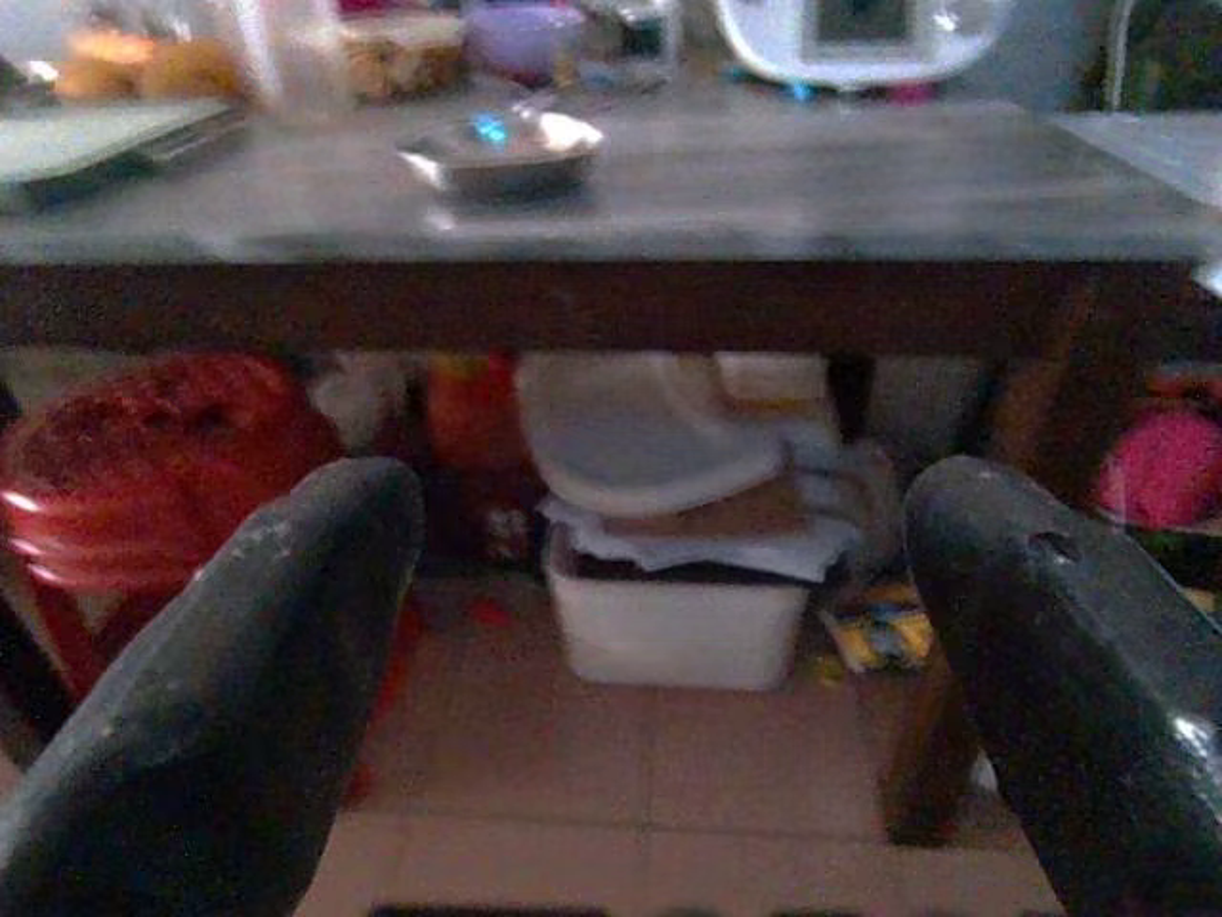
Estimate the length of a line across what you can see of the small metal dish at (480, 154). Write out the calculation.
Real size ~ 12.3 cm
Edges: (406, 158), (596, 149)
Apparent size = sqrt((596 - 406)**2 + (158 - 149)**2) = 190 px
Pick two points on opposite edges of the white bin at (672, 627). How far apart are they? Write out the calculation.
Real size ~ 30.8 cm
Edges: (552, 597), (790, 657)
Apparent size = sqrt((790 - 552)**2 + (657 - 597)**2) = 245 px
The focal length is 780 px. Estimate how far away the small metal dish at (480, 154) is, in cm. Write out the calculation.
Depth = focal length * real size / apparent size = 780 * 12.3 / 190 = 50.5 cm
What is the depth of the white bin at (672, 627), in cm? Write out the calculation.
Depth = focal length * real size / apparent size = 780 * 30.8 / 245 = 98.1 cm
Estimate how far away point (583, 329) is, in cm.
49.3
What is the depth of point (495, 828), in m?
0.87
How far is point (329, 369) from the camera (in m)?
1.04
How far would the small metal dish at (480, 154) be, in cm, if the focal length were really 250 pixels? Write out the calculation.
Depth = focal length * real size / apparent size = 250 * 12.3 / 190 = 16.2 cm
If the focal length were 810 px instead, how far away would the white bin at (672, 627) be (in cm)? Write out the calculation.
Depth = focal length * real size / apparent size = 810 * 30.8 / 245 = 101.8 cm
